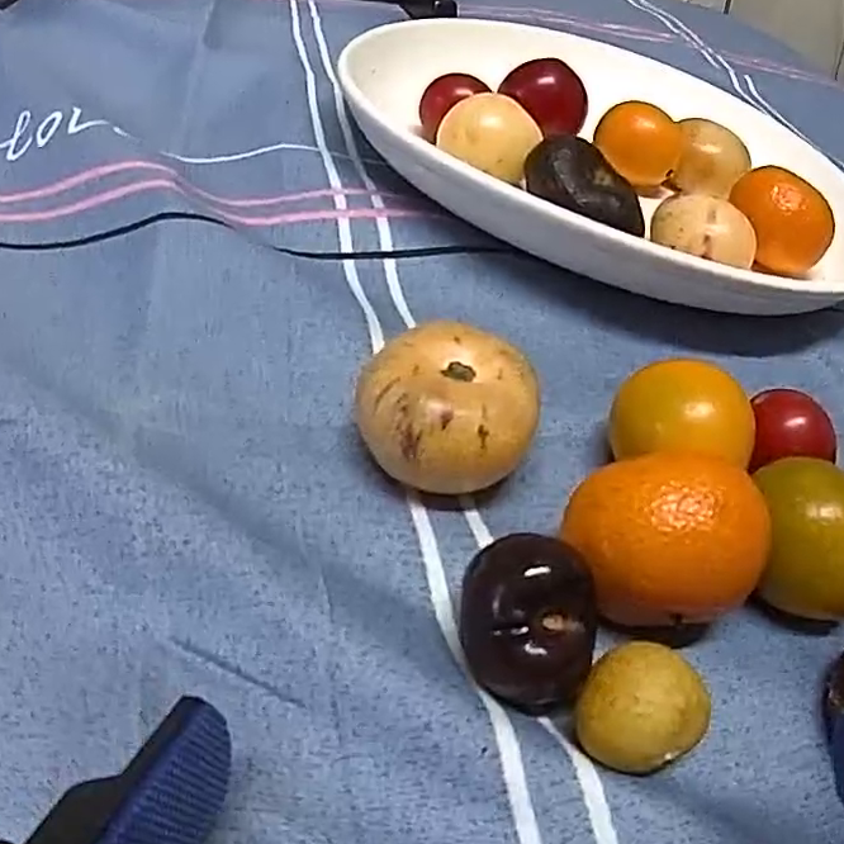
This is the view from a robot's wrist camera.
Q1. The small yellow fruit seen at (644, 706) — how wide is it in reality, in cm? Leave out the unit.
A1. 2.5

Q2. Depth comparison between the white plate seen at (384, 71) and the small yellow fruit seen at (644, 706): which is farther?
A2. white plate

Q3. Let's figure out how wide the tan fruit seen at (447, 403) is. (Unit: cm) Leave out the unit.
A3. 4.1

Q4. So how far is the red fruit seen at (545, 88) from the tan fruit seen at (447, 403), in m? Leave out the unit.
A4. 0.202

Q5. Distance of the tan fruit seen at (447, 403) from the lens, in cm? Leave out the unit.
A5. 16.7

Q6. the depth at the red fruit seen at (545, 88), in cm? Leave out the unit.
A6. 30.0

